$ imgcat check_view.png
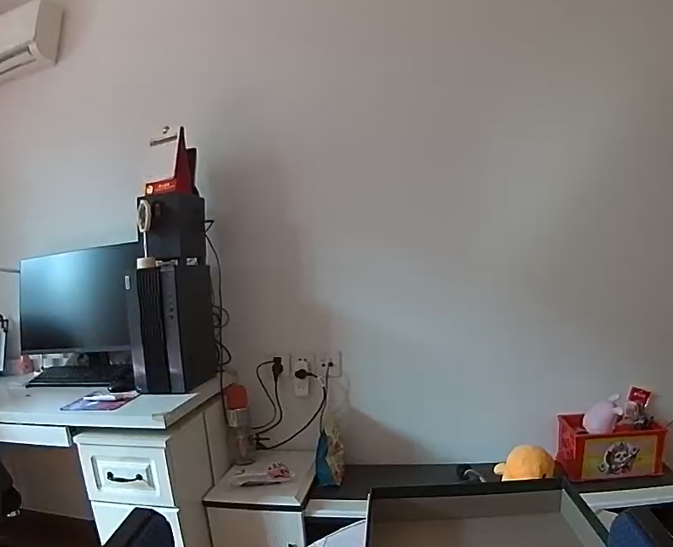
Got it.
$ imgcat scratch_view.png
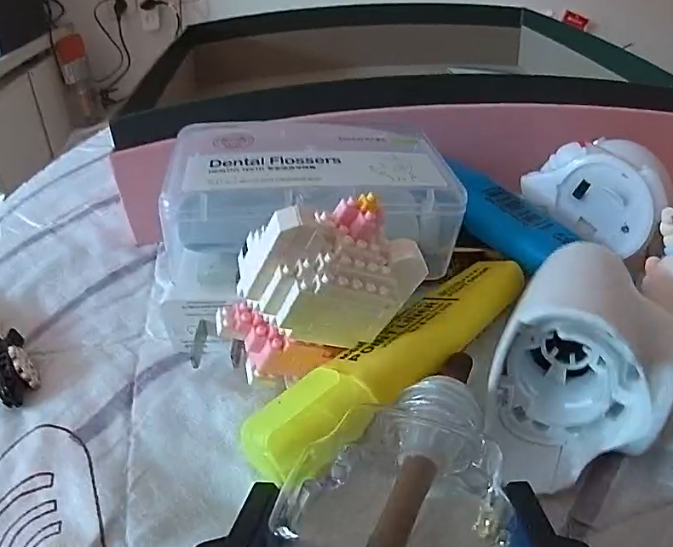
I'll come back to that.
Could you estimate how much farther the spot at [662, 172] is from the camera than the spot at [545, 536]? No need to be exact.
0.1 m
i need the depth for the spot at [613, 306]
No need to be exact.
0.1 m
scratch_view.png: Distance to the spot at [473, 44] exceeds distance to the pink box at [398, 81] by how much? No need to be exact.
0.2 m
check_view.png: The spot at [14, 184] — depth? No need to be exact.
1.9 m
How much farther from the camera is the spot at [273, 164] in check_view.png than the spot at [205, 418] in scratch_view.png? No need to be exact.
1.6 m
